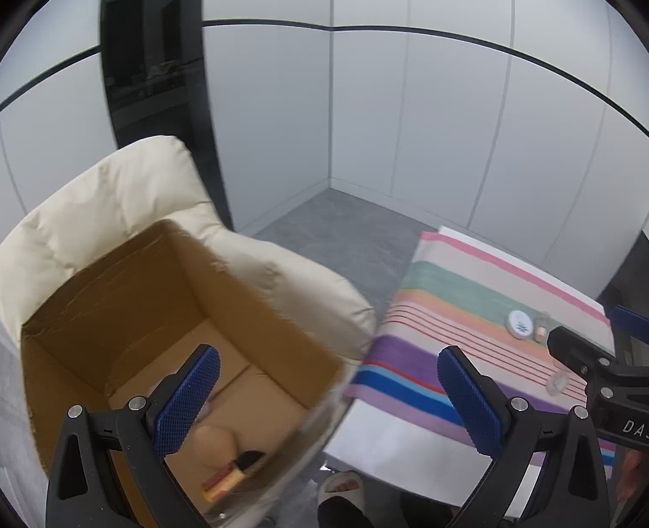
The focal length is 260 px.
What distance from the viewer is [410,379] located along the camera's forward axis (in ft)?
1.051

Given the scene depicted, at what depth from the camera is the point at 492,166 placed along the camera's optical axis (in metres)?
0.957

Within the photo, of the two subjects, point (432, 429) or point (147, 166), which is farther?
point (147, 166)

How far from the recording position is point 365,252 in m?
1.210

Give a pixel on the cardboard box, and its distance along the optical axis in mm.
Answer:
(168, 325), 374 mm

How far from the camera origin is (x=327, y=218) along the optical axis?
4.617ft

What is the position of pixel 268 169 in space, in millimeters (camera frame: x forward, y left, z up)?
(1184, 272, 456)

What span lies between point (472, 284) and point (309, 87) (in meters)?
1.202

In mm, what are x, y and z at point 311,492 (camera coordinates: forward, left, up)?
(508, 38, -624)

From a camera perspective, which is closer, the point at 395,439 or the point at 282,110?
the point at 395,439

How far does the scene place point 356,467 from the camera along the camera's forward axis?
9.38 inches

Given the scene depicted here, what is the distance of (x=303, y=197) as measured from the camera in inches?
59.21

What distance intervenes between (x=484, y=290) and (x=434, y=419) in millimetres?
278

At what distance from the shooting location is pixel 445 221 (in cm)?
129.2

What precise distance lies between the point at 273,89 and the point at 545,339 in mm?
1273

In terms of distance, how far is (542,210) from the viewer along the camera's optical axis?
882mm

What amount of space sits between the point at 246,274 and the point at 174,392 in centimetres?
35.9

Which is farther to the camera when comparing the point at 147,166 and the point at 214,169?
the point at 214,169
